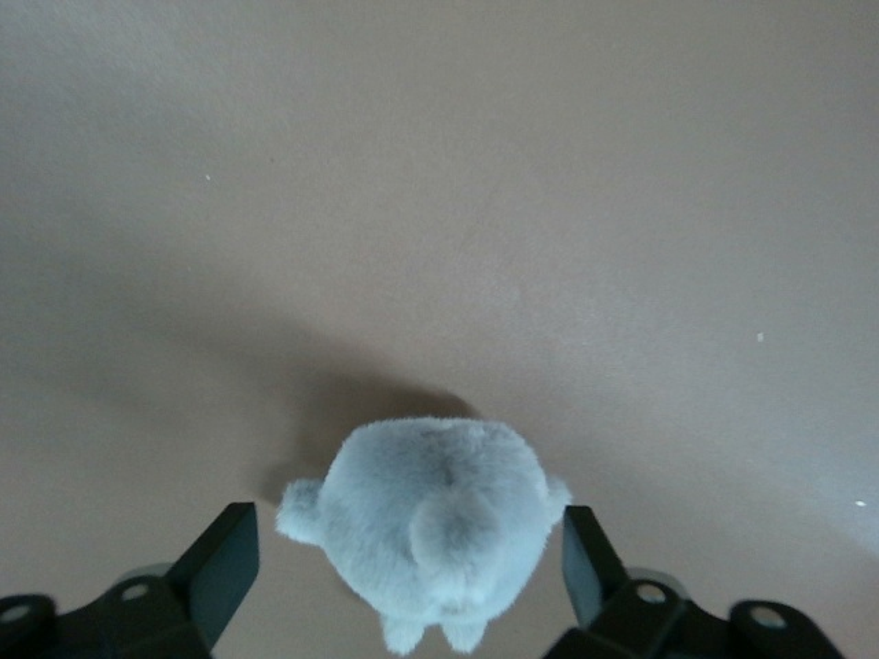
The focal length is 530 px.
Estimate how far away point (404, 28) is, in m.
0.20
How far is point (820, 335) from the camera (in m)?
0.27
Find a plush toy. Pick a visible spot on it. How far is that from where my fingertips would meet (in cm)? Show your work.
Where the fingertips would meet: pixel (410, 536), depth ≈ 16.4 cm
Plush toy: pixel (431, 514), depth ≈ 15.1 cm
Forward = object depth − fingertip depth = 15.1 − 16.4 = -1.3 cm
Right of the fingertips ≈ 0.7 cm
Down from the fingertips ≈ -1.2 cm
Distance = √(forward² + right² + down²) = √((-1.3)² + 0.7² + (-1.2)²) = 1.9 cm
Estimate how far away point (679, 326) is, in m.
0.25
